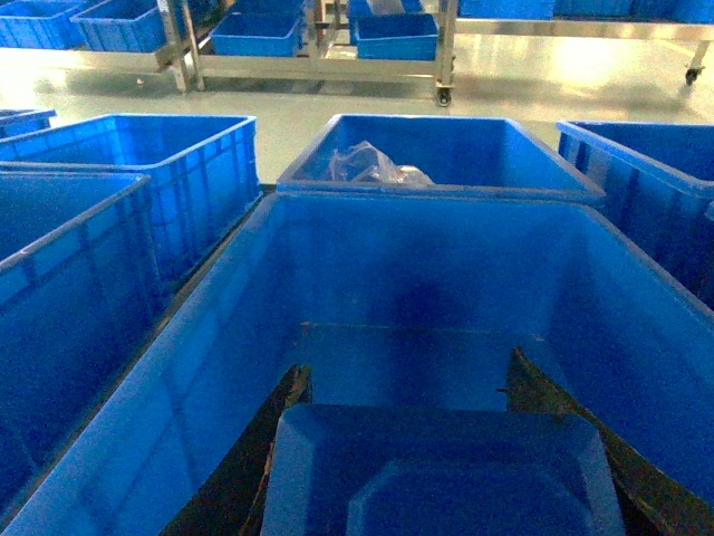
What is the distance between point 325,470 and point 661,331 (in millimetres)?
311

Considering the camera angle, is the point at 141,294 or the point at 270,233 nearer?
the point at 270,233

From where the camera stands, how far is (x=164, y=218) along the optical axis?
0.573 meters

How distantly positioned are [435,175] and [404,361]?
0.529m

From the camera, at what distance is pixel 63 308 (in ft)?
1.213

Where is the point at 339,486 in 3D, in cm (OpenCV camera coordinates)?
(-0.4, 2.7, 5.8)

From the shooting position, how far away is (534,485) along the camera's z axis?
0.205 feet

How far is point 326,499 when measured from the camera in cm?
5.7

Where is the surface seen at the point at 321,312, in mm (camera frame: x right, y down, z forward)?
(-52, 38, 507)

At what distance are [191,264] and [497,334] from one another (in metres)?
0.426

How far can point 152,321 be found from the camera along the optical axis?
516 mm

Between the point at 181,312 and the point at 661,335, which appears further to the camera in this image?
the point at 661,335

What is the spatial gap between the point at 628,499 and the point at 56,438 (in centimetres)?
43.0

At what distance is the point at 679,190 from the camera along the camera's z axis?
474mm

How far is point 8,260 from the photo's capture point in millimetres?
316

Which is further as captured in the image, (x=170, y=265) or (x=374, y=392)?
(x=170, y=265)

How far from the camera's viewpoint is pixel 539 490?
62 millimetres

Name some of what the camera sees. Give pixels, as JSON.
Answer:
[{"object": "empty blue bin", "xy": [424, 269]}]
